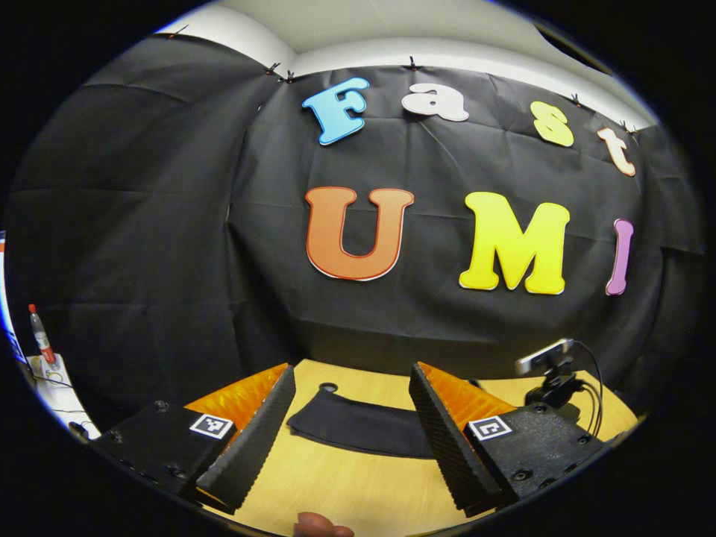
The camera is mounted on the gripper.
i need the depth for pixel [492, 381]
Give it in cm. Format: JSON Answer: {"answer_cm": 58.4}
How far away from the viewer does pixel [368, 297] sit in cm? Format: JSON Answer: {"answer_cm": 63.4}
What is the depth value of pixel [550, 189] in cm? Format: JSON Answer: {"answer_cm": 51.6}
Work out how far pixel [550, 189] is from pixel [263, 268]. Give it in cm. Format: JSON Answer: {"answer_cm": 92.4}
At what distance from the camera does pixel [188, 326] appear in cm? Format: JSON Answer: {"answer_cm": 53.8}
